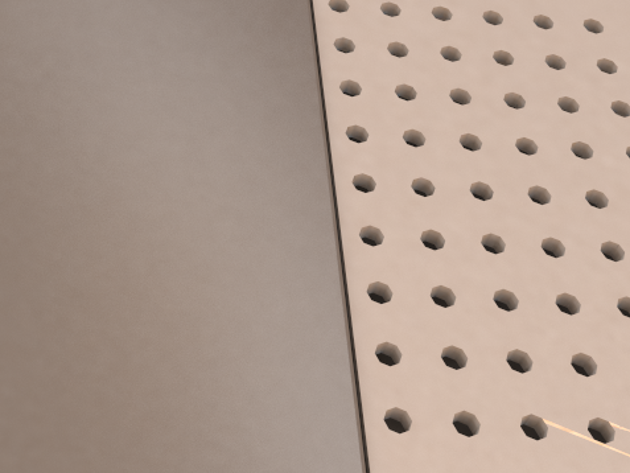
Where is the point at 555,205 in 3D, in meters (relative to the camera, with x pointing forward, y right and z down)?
(0.27, 0.05, -0.01)

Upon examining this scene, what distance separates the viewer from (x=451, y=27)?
0.29 m

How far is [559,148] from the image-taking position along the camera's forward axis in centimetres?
28

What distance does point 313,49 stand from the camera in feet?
0.91

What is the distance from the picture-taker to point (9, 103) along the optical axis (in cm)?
25

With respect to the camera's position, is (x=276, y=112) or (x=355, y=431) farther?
(x=276, y=112)

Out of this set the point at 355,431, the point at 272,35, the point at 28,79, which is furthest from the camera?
the point at 272,35

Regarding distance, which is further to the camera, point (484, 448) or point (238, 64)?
point (238, 64)

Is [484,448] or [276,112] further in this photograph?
[276,112]

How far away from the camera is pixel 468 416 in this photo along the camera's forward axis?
232mm

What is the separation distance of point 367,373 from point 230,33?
0.30 ft

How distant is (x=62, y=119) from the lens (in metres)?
0.25

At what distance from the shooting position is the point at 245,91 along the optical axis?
0.87ft

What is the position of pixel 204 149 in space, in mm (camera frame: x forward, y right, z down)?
(252, -24, -19)

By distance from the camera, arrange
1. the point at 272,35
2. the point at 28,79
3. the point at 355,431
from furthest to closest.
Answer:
the point at 272,35 → the point at 28,79 → the point at 355,431

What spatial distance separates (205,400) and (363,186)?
7 cm

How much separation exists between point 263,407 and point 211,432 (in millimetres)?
11

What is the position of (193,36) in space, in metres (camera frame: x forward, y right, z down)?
(0.27, -0.03, -0.05)

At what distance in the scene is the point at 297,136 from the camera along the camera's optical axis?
0.26 metres

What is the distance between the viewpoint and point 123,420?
8.3 inches

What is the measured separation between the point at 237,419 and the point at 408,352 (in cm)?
4

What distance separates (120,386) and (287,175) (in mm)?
63
